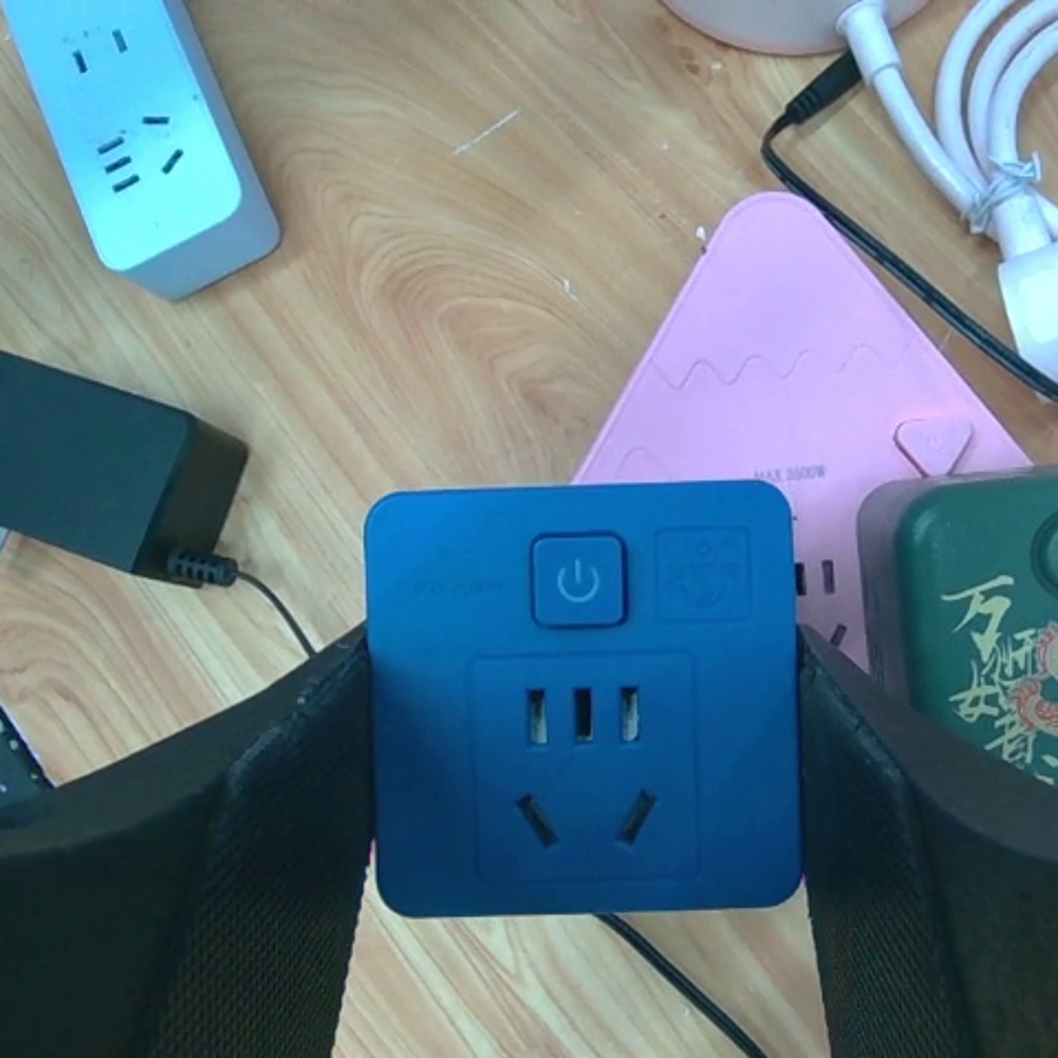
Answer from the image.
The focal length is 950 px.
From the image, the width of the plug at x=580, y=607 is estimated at 6 cm.
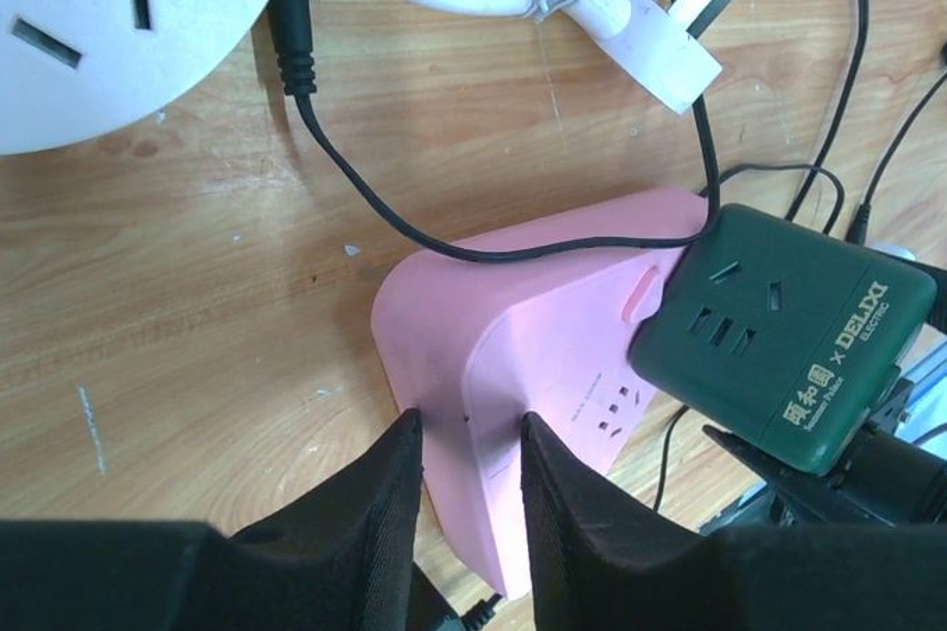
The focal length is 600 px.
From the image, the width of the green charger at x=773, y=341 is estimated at 6 cm.
